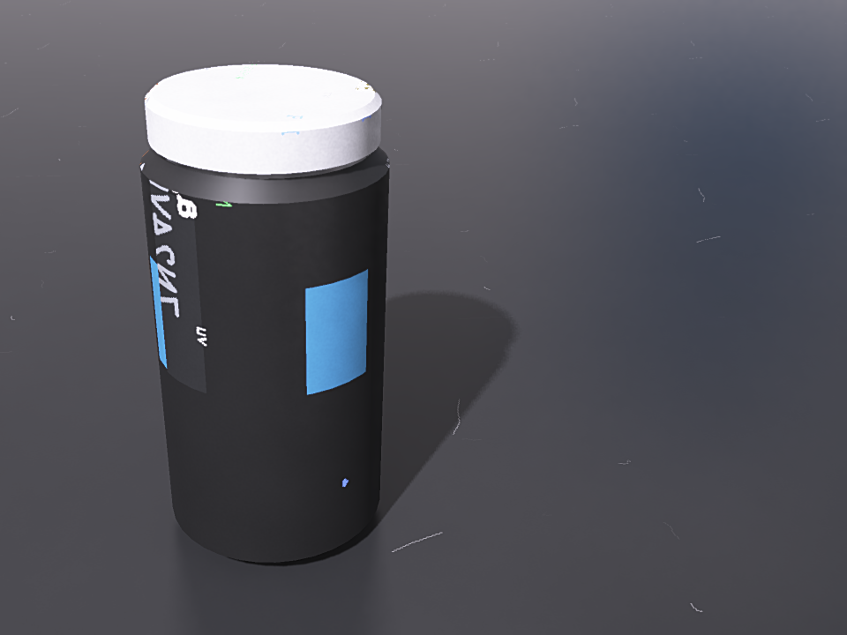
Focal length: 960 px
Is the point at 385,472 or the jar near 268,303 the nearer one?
jar near 268,303
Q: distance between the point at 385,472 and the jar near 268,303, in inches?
4.6
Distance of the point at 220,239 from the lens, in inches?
9.9
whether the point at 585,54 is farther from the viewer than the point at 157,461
Yes
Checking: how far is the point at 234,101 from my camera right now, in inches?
10.1
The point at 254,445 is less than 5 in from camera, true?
No
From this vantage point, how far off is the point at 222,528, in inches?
11.7
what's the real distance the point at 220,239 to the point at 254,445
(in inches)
2.6
